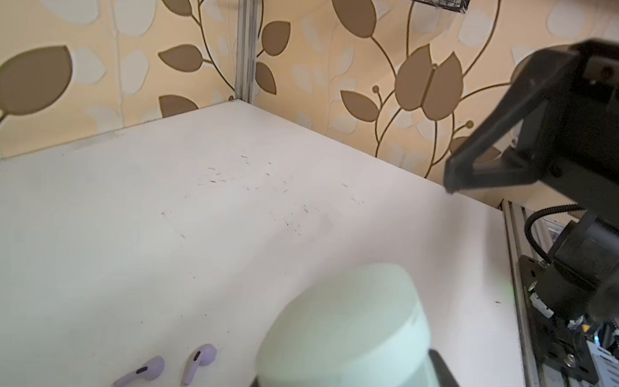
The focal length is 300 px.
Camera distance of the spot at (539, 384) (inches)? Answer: ~11.6 in
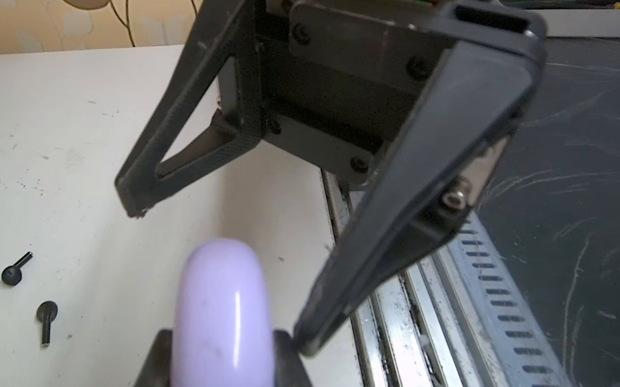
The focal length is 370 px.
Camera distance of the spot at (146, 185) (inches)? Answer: ~4.4 in
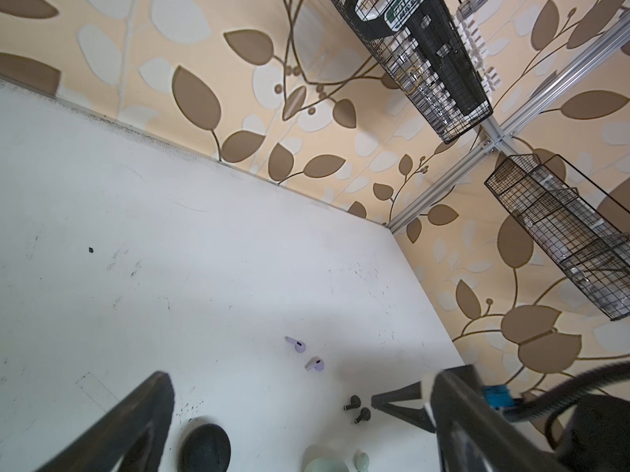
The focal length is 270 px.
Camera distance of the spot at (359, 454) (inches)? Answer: ~14.6 in
